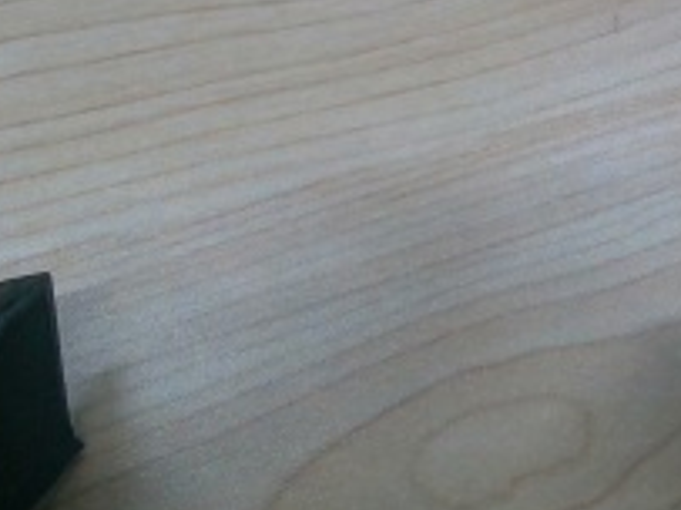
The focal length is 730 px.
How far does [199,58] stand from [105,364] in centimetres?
5.5

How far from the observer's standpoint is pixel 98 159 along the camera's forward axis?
0.379 feet

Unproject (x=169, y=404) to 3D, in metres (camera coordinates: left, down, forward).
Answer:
(0.023, 0.020, 0.097)

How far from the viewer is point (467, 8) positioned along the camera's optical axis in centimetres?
13.1

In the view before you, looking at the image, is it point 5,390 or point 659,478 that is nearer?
point 5,390

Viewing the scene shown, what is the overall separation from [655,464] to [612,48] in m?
0.071

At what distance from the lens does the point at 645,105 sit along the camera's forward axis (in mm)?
121

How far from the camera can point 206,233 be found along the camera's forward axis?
0.359ft

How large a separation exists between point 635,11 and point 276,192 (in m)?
0.073

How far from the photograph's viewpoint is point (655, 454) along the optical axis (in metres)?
0.094

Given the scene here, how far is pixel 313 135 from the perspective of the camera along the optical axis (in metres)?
0.118

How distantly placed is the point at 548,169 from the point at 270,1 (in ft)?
0.188

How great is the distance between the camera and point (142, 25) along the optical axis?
0.421 ft

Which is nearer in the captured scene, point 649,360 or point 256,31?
point 649,360

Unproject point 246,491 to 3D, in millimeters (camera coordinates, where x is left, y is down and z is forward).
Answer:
(12, 30, 92)

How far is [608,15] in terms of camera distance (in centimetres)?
13.0

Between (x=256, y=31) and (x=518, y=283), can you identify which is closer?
(x=518, y=283)

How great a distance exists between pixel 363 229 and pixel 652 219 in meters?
0.044

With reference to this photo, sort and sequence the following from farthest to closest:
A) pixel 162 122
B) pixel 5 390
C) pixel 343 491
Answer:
pixel 162 122, pixel 343 491, pixel 5 390

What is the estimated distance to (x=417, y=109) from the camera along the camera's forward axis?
120mm

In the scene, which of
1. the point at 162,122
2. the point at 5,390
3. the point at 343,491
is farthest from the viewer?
the point at 162,122

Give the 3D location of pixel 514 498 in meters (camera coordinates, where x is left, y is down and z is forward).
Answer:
(-0.022, 0.031, 0.092)

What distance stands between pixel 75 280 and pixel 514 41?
8.2 cm
